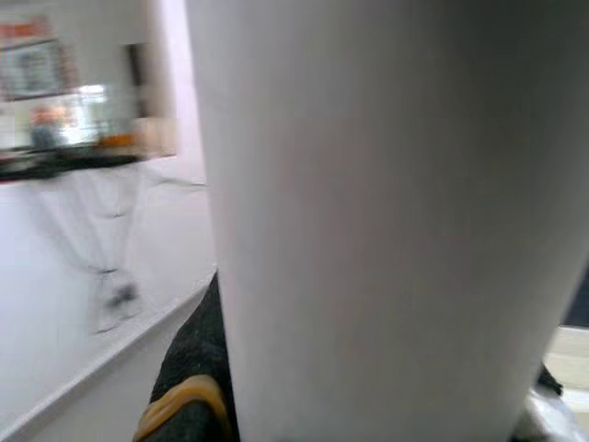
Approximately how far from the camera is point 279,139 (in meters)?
0.05

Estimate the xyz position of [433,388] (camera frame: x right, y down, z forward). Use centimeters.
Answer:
(2.1, 2.6, 5.6)

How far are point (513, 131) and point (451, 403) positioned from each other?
41 mm

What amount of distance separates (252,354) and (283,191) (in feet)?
0.09

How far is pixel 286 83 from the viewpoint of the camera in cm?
4.6

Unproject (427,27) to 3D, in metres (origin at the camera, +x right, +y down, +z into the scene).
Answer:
(0.015, -0.021, 0.041)

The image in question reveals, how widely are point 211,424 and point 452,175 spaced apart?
0.05m

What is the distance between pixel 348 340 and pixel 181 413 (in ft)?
0.10

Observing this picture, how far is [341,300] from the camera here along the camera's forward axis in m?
0.05

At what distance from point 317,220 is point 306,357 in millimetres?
22

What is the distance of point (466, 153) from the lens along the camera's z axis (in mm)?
45

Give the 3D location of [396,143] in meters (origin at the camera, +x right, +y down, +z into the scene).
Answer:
(0.012, -0.009, 0.045)

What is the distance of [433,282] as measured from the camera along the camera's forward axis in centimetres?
5.0

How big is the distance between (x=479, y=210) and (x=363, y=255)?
0.01 m

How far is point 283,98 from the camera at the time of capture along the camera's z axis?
46mm

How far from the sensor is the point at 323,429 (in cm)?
6.0

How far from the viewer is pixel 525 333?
0.05 meters

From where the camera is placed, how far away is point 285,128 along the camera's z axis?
47 mm
